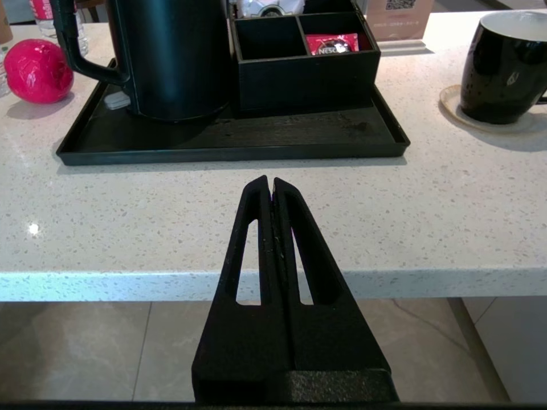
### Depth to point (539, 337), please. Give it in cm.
approx. 88.7 centimeters

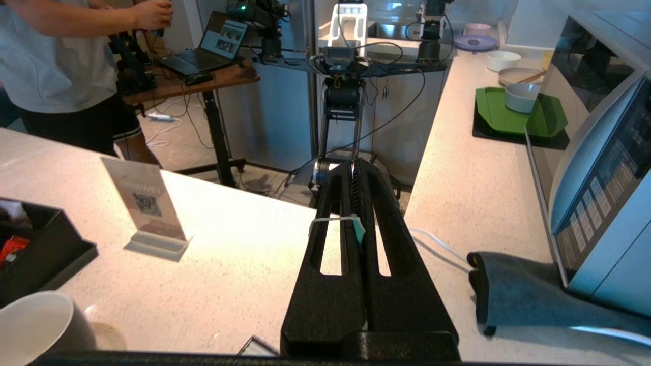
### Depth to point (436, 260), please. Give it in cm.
approx. 50.1 centimeters

